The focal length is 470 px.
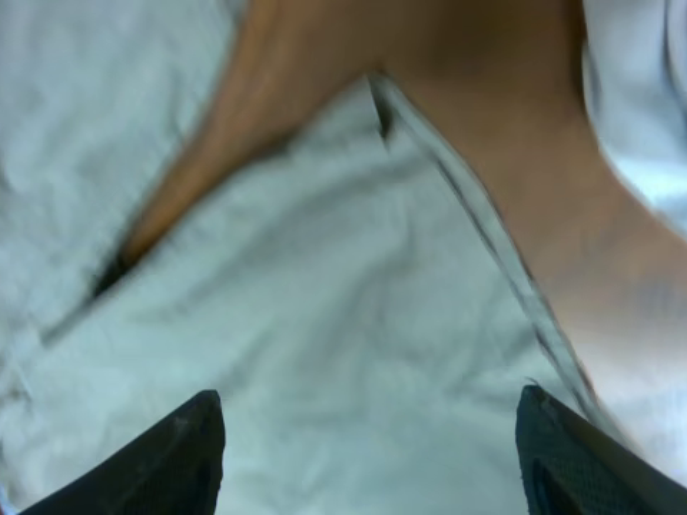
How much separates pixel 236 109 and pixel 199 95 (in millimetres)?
28

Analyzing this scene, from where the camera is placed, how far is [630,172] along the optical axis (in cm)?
16.4

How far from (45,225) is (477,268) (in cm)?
32.7

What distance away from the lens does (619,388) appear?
18.4 cm

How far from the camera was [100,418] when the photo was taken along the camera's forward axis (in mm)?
374

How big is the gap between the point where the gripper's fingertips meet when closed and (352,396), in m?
0.161

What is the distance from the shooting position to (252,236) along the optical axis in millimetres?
264

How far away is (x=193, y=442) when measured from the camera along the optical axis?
0.262 ft

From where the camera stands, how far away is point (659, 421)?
0.179 m

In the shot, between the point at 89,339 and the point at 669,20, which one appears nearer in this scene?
the point at 669,20

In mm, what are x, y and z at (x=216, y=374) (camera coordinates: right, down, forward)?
(-80, 74, 299)

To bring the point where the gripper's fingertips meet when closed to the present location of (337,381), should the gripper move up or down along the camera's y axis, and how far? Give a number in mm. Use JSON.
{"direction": "down", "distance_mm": 33}

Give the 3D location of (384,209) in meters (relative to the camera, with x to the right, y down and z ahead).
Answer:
(0.020, -0.023, 0.221)

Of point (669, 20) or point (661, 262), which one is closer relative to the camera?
point (669, 20)

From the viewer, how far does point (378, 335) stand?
0.772 feet

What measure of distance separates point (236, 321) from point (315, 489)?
0.111 m

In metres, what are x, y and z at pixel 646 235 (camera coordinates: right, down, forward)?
(0.115, -0.008, 0.170)

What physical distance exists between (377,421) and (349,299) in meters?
0.067

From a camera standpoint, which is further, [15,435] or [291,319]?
[15,435]

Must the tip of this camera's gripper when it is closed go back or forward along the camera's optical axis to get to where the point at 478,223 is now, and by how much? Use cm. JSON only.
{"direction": "forward", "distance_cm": 10.5}

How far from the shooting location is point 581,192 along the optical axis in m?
0.178

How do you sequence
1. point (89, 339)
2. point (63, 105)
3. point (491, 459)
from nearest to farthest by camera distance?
point (491, 459) → point (63, 105) → point (89, 339)

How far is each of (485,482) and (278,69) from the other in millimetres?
229

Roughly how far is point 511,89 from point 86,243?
0.302 m

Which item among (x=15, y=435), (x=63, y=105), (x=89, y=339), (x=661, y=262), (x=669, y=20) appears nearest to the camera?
(x=669, y=20)

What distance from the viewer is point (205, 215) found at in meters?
0.278

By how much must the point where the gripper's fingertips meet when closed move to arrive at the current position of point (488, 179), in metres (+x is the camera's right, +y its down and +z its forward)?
(0.057, -0.068, 0.100)
